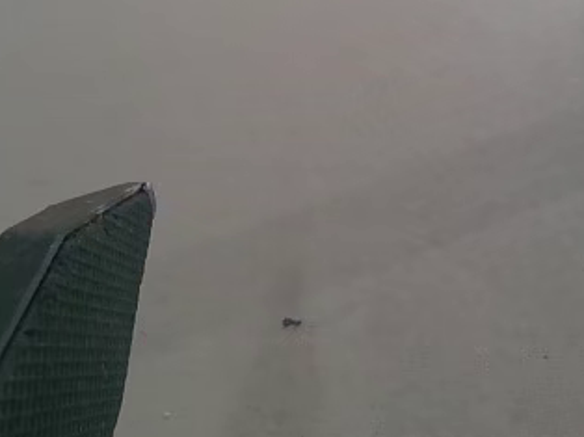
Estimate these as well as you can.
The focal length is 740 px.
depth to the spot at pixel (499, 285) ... 161 millimetres
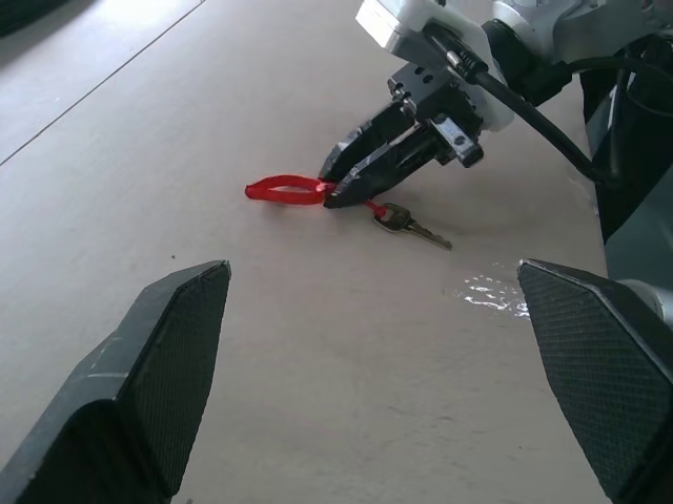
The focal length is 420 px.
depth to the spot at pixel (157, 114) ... 326 millimetres
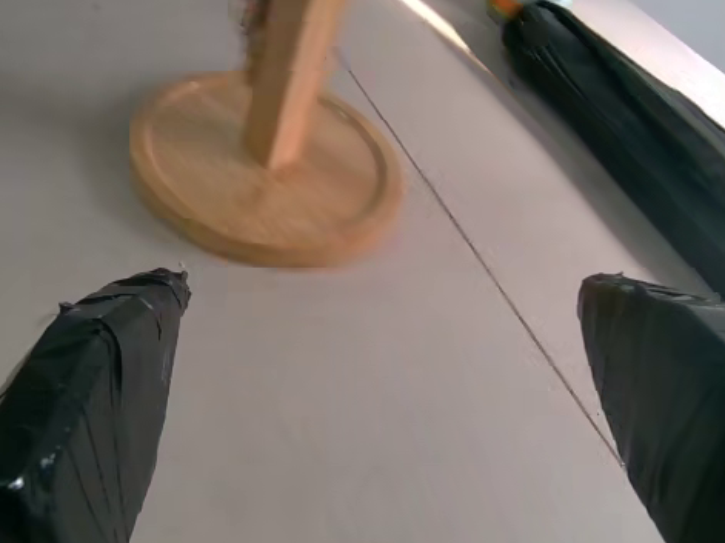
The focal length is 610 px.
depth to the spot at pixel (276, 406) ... 203 millimetres
